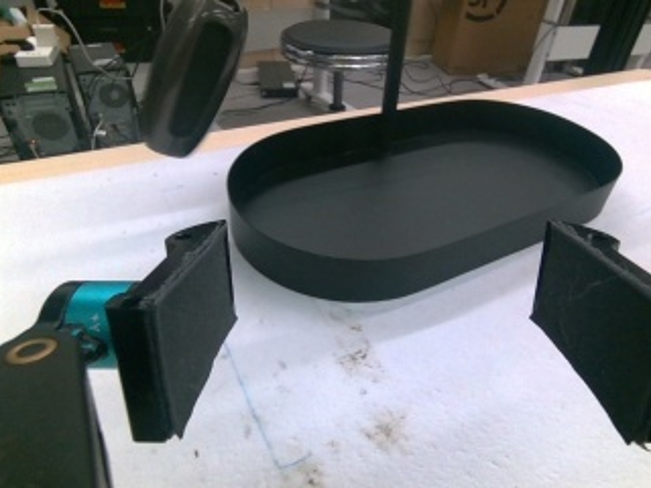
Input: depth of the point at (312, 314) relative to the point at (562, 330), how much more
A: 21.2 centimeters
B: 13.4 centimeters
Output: B
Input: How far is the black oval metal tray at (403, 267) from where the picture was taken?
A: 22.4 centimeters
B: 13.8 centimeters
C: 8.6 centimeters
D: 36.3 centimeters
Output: A
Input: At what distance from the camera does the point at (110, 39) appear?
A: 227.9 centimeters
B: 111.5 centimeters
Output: A
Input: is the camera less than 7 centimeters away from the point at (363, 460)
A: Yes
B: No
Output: B
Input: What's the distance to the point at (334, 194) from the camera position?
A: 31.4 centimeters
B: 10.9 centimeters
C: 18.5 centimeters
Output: A
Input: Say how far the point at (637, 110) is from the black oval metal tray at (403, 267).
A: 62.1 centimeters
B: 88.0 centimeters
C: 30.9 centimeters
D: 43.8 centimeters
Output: D
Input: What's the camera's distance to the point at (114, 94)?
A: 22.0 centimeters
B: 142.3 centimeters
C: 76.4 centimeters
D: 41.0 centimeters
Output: B
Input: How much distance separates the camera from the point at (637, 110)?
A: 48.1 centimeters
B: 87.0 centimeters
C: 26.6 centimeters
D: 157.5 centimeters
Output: A
